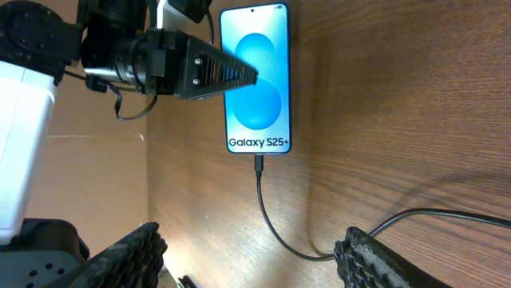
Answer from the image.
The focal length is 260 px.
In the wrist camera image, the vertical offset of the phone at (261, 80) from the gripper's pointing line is 1.9 centimeters up.
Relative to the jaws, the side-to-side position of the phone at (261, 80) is 0.7 centimeters right.
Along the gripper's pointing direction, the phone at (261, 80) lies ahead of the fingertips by 19.9 centimeters.
